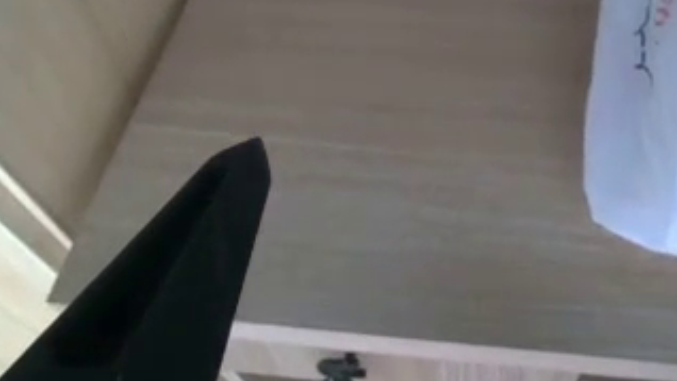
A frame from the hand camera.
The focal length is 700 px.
Query: For the surface at column 646, row 290 and the surface at column 529, row 120, which is farther from the camera?
(a) the surface at column 646, row 290
(b) the surface at column 529, row 120
Result: (b) the surface at column 529, row 120
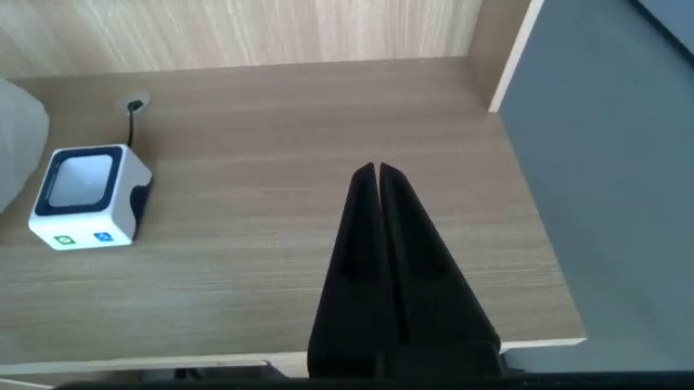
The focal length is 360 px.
Query: For the surface at column 464, row 54 and the scanner at pixel column 87, row 195, which is farther from the camera?
(a) the scanner at pixel column 87, row 195
(b) the surface at column 464, row 54
Result: (b) the surface at column 464, row 54
